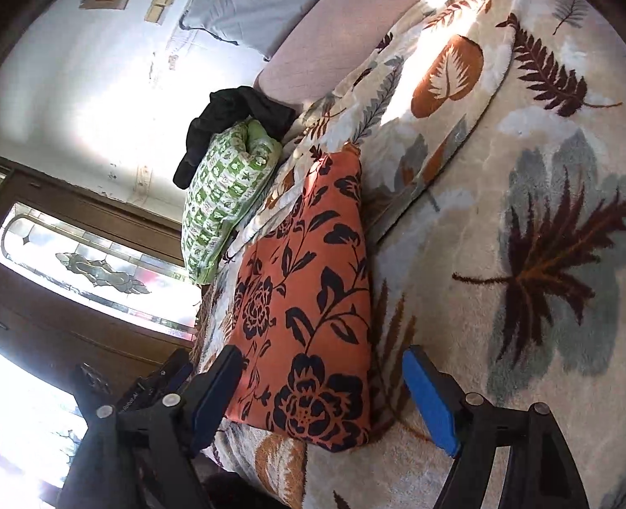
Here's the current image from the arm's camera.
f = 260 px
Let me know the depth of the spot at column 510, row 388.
92 mm
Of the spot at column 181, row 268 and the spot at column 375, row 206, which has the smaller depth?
the spot at column 375, row 206
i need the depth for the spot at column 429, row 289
174 mm
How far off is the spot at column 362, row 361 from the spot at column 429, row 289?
72 mm
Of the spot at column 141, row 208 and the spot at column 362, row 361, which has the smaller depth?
the spot at column 362, row 361
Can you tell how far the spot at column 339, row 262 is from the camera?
199 mm
